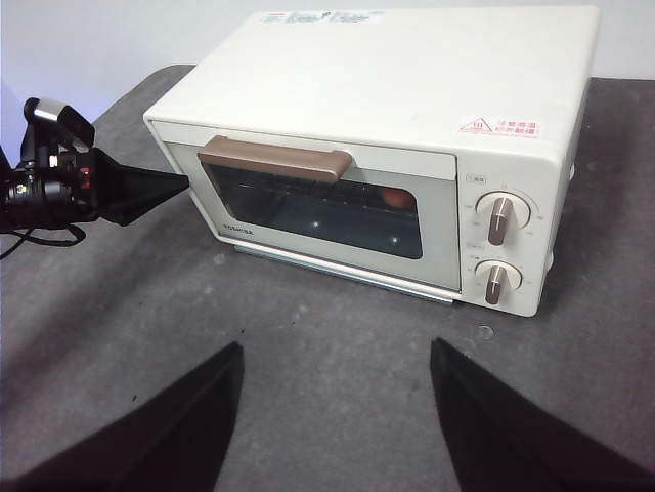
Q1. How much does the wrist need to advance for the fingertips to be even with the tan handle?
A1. Around 9.9 inches to go.

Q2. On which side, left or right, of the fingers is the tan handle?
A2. Hmm, left.

